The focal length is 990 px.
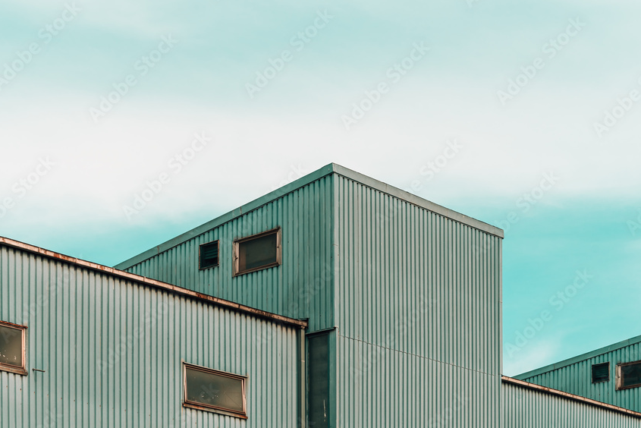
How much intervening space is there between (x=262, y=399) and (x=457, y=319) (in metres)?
7.59

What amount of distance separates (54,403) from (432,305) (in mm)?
12685

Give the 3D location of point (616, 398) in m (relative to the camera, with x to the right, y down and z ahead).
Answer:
(13.13, 8.17, 43.78)

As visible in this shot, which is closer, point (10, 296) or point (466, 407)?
point (10, 296)

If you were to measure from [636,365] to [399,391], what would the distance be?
18.5 m

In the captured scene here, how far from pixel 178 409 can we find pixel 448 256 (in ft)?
35.3

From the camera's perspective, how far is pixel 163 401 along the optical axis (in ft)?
81.3

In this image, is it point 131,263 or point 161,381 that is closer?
point 161,381

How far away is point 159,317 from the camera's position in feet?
83.1

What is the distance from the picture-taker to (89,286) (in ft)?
78.6

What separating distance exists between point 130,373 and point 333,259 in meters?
6.99

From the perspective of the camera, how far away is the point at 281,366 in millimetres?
27911

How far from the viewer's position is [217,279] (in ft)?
105

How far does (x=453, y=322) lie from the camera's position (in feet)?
103

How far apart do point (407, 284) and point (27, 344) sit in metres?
12.2

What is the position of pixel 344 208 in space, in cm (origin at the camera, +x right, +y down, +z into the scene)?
(69, -17, 2898)

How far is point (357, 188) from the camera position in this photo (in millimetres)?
29561

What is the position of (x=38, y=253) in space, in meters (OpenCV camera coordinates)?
(-6.54, 0.91, 23.01)

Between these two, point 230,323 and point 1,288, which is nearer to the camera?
point 1,288

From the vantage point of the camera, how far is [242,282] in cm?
3127

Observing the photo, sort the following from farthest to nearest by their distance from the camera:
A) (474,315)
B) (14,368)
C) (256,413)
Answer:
1. (474,315)
2. (256,413)
3. (14,368)

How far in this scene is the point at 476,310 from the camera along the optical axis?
106 ft

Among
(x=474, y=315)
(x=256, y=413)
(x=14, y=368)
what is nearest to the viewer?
(x=14, y=368)
